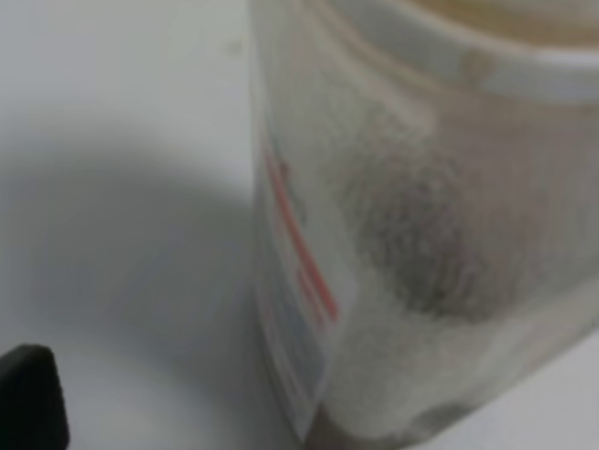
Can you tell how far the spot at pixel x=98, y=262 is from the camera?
Maybe 6.1 inches.

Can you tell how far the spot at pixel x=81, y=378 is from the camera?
Maybe 5.6 inches.

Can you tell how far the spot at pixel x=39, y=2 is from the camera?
Maybe 7.7 inches.

